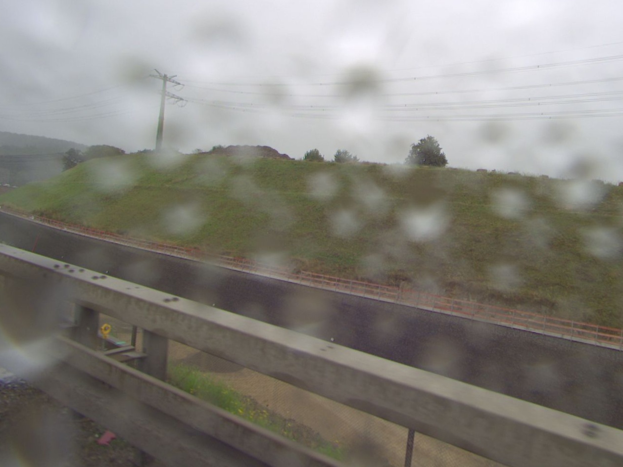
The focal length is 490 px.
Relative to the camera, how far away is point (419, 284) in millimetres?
47695

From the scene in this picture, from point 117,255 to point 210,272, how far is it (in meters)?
25.5

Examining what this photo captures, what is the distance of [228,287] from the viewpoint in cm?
6145

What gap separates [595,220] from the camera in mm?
46952

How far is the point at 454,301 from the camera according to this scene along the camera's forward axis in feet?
148

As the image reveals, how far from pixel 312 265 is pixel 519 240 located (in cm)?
2319

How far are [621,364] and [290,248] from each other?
1567 inches

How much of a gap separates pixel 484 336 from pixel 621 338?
10129mm

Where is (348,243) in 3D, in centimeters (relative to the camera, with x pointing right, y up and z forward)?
(456, -119, 5894)

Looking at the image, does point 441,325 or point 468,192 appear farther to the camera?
point 468,192

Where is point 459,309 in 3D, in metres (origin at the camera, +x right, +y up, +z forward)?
(13.79, -6.88, 44.40)

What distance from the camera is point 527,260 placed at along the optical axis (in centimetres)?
4533

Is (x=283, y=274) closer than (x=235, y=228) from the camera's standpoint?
Yes

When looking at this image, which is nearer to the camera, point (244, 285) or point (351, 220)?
point (244, 285)

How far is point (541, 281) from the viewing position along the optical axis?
42.3 m

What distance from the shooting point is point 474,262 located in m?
47.6

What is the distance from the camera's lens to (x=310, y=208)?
71.6 m

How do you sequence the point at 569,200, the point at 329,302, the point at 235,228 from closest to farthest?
the point at 329,302 → the point at 569,200 → the point at 235,228

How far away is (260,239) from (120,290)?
21.6m

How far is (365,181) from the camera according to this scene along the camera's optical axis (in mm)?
77605

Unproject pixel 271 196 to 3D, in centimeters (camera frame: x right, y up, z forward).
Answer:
(-631, 587, 8096)

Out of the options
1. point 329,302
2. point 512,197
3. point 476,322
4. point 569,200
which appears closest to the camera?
point 476,322

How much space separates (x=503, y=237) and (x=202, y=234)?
45.6m
